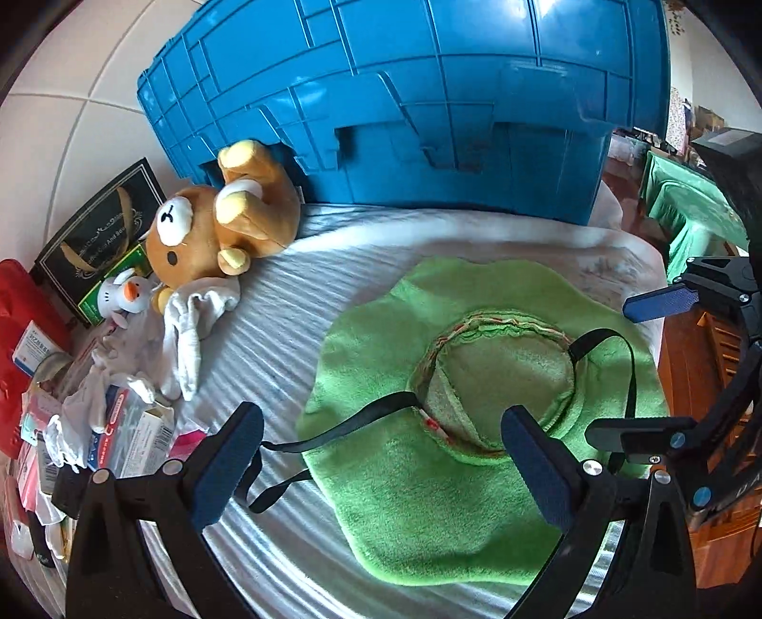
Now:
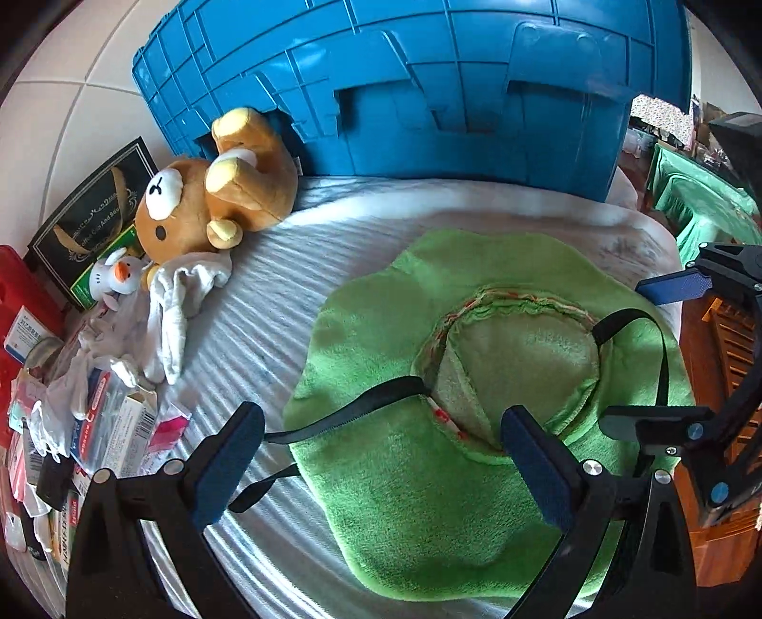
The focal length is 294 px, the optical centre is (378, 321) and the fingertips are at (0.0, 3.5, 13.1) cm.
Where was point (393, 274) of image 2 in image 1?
[391, 301]
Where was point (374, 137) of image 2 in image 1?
[371, 169]
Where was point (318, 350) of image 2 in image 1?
[326, 370]
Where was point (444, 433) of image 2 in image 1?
[434, 439]
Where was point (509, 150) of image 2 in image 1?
[495, 181]
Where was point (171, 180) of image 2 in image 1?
[182, 208]
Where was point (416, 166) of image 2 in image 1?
[411, 197]
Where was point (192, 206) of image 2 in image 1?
[202, 234]
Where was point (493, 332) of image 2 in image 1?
[478, 353]
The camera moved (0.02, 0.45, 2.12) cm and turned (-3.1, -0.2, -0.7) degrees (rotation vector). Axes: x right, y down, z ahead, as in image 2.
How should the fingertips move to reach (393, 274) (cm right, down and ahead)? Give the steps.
Match in image 1: (391, 301)
Lens distortion: too large to triangulate
Depth by eye ~ 17.5 cm
Right of the camera = (x - centre x) * depth / focal length = (393 - 378) * 17.5 / 294 = 0.9 cm
Down from the camera = (y - centre y) * depth / focal length = (274 - 321) * 17.5 / 294 = -2.8 cm
Offset = (right, down, depth) - fingertips = (0.9, -2.8, 17.5) - (0.0, 3.5, 13.1) = (0.9, -6.3, 4.4) cm
Between the fingers? no
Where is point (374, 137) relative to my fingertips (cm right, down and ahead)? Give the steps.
Match in image 1: (371, 169)
Lens distortion: too large to triangulate
Depth by eye ~ 21.2 cm
Right of the camera ~ -0.4 cm
Down from the camera ~ -15.5 cm
Offset = (right, down, depth) - fingertips = (-0.4, -15.5, 21.2) - (0.0, 3.5, 13.1) = (-0.4, -19.0, 8.1) cm
Between the fingers? no
